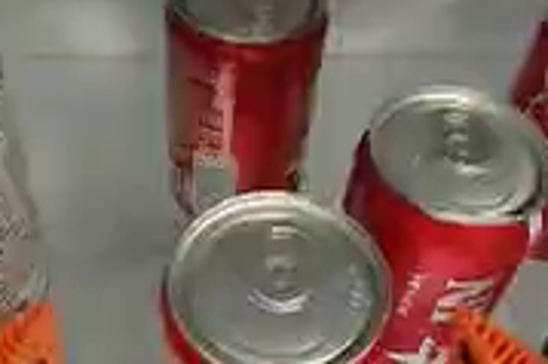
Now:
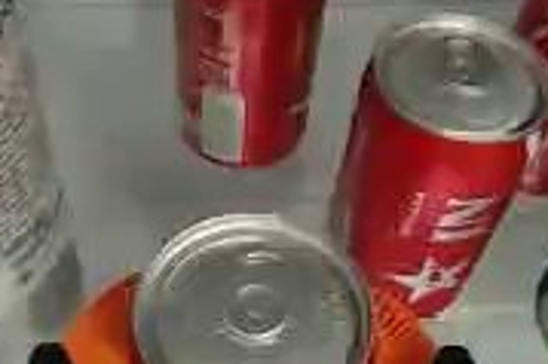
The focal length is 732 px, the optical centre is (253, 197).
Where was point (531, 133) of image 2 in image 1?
[530, 215]
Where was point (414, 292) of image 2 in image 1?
out of view
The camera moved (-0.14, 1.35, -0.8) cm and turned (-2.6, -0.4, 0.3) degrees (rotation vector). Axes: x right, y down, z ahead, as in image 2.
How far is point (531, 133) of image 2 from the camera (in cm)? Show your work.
In image 1: (530, 215)
Lens distortion: small
Without the rotation = (530, 215) rotated by (2.6, 0.4, -0.3) degrees = (536, 180)
Shift in y = 180 - 133 = 47 px
Pixels from centre = 180 - 197 = -17 px
Depth = (focal length × move down - pixels from centre × move ahead) / shift = (732 × 1.35 - (-17) × (-0.8)) / 47 = (988.2 - 13.6) / 47 = 974.6 / 47 = 20.7 cm
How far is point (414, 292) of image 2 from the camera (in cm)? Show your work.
In image 1: out of view, so can't triangulate
Estimated depth ≈ 25.6 cm
